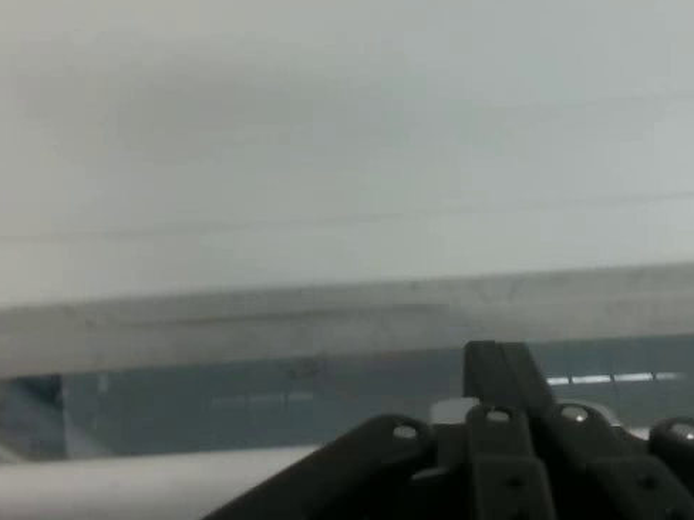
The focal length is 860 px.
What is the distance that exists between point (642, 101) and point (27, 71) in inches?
7.79

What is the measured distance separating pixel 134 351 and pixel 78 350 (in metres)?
0.017

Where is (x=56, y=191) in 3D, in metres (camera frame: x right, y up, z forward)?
(-0.089, 0.021, 0.265)

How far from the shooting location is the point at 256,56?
0.280 m

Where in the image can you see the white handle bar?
[44, 485]

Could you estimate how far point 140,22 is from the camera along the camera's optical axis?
29.2cm

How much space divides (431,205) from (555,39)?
0.233 feet

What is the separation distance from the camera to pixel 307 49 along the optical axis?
279 millimetres

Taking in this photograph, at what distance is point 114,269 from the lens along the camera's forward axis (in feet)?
0.822

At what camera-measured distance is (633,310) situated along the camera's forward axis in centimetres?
25.6

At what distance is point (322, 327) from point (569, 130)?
0.095 metres

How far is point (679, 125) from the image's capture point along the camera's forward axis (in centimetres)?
25.3

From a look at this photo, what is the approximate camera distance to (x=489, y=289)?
0.246 m

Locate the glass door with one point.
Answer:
(188, 399)

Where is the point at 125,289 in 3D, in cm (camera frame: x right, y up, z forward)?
(-6.3, -0.8, 24.8)

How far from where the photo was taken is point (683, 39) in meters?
0.266
